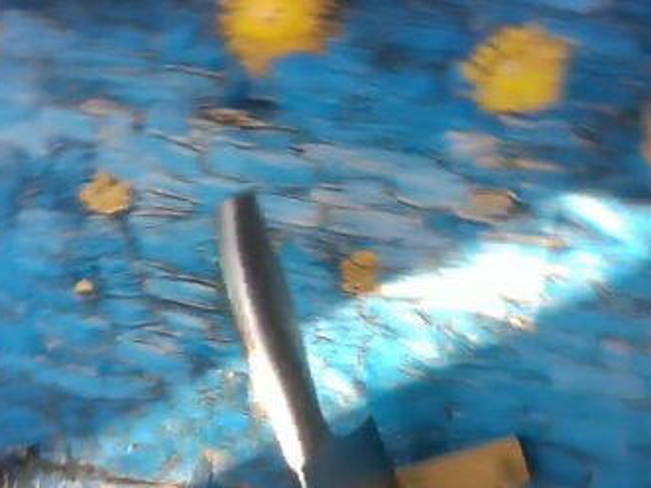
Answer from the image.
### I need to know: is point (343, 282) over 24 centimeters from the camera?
yes

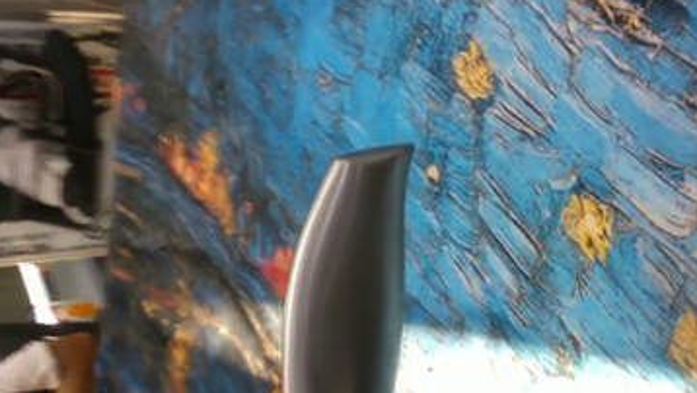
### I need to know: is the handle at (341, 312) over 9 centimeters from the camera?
yes

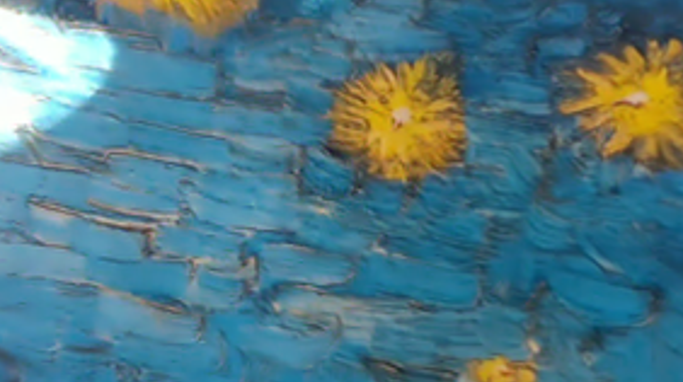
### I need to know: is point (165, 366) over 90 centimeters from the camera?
no

